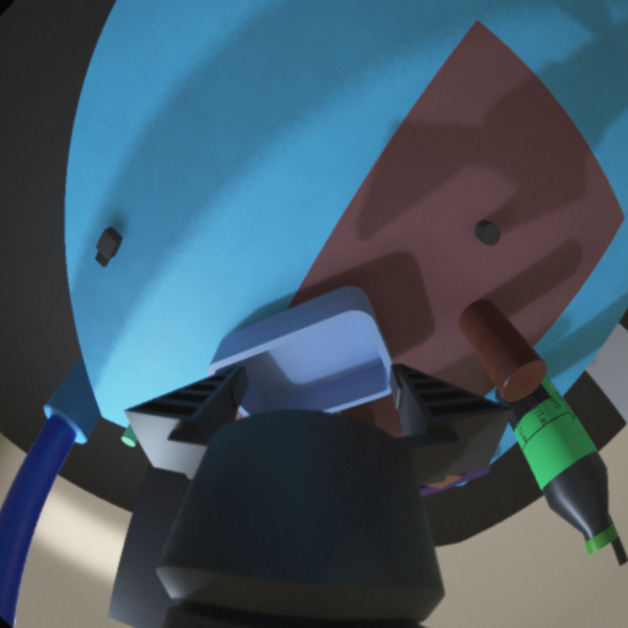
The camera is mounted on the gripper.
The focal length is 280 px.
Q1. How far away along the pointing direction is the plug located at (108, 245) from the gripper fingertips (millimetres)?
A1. Roughly 42 millimetres.

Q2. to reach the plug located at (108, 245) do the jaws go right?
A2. No.

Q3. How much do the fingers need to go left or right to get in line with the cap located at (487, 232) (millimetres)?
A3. 110 millimetres right.

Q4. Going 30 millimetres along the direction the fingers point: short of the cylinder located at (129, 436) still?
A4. Yes.

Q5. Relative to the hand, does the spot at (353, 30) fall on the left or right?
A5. Right.

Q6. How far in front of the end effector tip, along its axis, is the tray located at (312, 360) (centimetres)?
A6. Roughly 7.5 centimetres.

